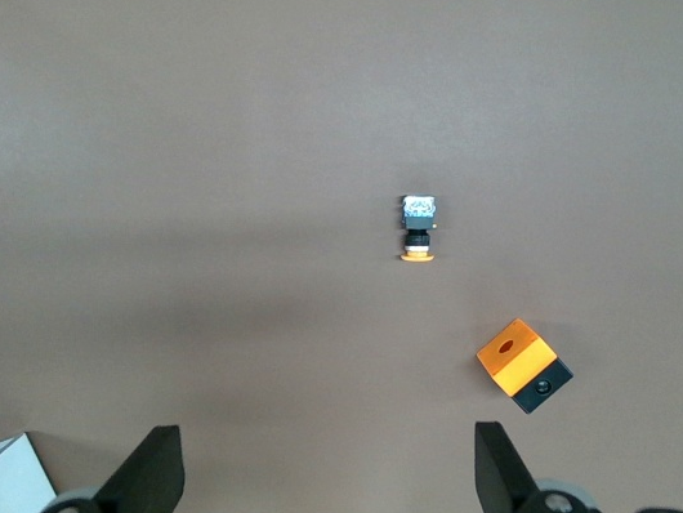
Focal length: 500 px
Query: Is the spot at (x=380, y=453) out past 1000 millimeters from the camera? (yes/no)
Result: No
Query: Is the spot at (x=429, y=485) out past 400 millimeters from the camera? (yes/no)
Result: Yes
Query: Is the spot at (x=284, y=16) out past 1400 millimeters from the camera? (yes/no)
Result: No
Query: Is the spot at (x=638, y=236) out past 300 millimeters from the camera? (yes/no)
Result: Yes
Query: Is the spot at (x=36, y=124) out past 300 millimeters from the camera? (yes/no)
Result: Yes
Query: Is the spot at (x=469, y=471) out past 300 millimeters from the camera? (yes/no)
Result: Yes
